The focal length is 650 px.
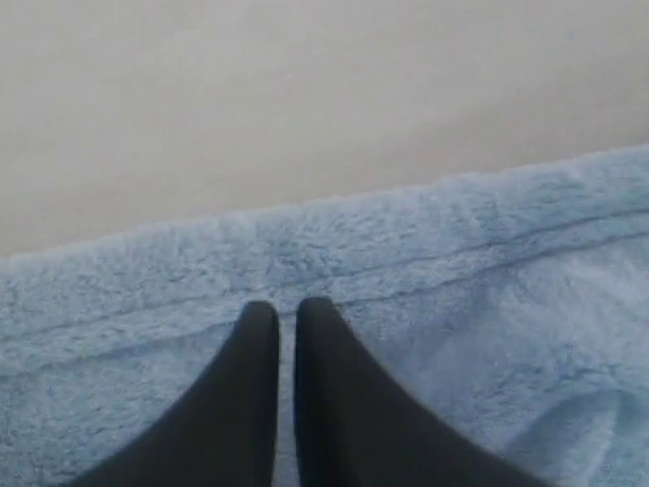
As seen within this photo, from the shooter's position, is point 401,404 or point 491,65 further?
point 491,65

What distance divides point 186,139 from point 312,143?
32 mm

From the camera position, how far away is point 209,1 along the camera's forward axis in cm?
16.4

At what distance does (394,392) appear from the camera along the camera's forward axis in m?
0.09

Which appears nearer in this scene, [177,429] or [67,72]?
[177,429]

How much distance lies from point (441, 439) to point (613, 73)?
153 millimetres

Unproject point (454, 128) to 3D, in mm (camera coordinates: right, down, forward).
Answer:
(35, -31, 177)

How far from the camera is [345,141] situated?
0.554 ft

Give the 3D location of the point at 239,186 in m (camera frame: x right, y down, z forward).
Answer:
(-0.021, -0.014, 0.160)

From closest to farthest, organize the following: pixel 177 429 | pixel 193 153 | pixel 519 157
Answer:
pixel 177 429, pixel 193 153, pixel 519 157

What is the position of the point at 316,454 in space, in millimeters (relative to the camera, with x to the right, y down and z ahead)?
(-1, 27, 86)

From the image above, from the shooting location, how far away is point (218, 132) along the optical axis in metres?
0.16

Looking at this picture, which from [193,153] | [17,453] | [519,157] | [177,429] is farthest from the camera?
[519,157]

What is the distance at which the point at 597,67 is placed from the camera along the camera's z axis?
7.47 inches

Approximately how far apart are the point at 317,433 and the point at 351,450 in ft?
0.05

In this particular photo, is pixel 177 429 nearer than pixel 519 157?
Yes

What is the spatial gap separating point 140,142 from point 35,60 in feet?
0.10

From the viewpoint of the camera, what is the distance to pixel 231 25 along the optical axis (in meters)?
0.17

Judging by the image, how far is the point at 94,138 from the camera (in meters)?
0.15

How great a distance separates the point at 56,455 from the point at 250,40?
0.11m

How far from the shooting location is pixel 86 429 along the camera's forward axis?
0.14 meters

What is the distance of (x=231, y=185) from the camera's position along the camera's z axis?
16.0cm

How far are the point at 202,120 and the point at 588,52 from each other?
11.2 cm
